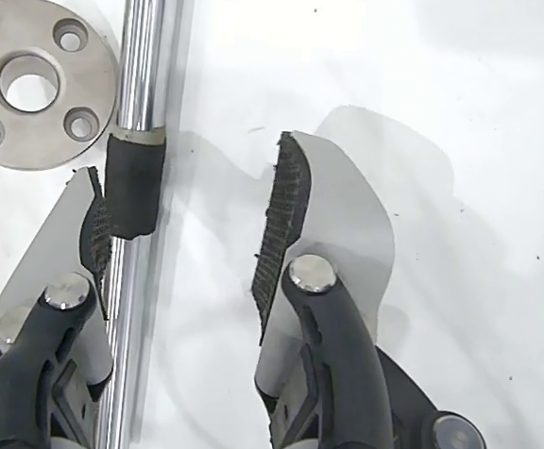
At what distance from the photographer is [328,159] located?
0.093 metres

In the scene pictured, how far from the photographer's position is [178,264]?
15.6cm

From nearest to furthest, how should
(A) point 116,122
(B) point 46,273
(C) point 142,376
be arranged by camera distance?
(B) point 46,273, (A) point 116,122, (C) point 142,376

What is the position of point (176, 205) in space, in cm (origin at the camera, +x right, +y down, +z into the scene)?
(-3.5, -0.6, 15.0)

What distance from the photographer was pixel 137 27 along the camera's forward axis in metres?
0.125

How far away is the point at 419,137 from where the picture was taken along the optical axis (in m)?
0.115

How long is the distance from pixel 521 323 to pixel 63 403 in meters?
0.104

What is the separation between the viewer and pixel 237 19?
12.4cm

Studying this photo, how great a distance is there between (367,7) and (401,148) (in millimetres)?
36

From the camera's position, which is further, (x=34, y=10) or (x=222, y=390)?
(x=222, y=390)

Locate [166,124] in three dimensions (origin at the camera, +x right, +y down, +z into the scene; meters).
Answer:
(-0.037, -0.032, 0.143)

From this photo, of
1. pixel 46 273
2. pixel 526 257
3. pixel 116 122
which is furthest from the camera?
pixel 116 122

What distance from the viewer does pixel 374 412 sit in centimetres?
7.1

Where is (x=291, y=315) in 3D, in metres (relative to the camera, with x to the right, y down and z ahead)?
(0.002, 0.016, 0.078)

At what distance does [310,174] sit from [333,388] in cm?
3.8

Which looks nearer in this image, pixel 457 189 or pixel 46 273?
pixel 46 273

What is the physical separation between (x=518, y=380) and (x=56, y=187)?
16.7 centimetres

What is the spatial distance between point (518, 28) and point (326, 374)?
8.4 centimetres

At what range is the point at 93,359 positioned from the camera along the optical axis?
0.264 feet

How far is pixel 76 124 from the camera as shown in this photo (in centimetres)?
13.7

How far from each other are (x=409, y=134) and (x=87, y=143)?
0.309 feet

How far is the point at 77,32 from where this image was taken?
13.5 cm

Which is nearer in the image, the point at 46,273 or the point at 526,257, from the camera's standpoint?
the point at 46,273
